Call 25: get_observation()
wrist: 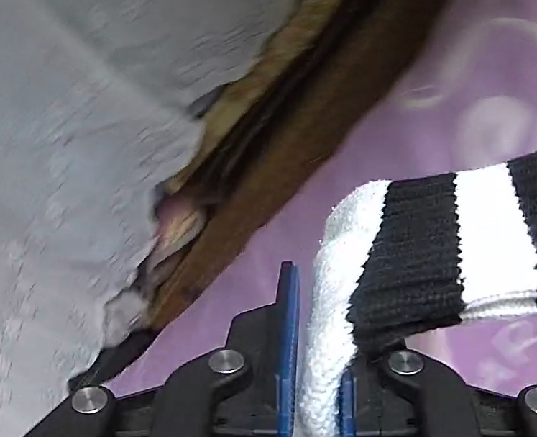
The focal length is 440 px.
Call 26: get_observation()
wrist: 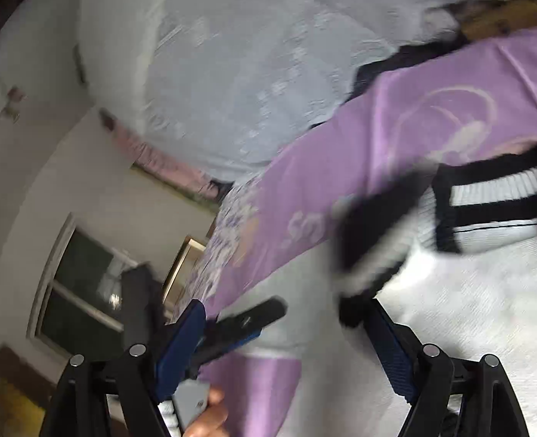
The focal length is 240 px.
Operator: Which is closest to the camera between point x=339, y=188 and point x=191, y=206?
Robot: point x=339, y=188
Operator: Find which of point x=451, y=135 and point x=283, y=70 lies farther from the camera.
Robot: point x=283, y=70
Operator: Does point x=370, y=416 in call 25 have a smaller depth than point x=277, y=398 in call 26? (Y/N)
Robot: Y
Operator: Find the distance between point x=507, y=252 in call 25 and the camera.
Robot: 76 millimeters
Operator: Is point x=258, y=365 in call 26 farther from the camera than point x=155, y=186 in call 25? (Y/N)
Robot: N
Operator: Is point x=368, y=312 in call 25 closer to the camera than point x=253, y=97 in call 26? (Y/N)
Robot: Y
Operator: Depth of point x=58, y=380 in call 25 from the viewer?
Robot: 724 millimeters
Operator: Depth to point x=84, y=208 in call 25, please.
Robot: 566 millimeters
